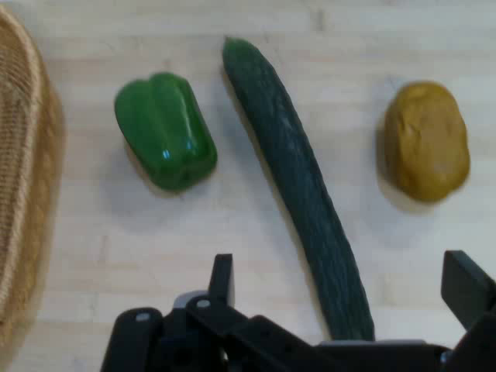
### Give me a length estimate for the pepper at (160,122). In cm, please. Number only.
9.2

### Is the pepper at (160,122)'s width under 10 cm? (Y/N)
Y

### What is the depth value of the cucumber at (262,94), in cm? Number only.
37.5

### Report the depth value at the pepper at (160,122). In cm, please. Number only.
36.3

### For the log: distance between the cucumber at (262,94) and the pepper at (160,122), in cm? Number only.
8.3

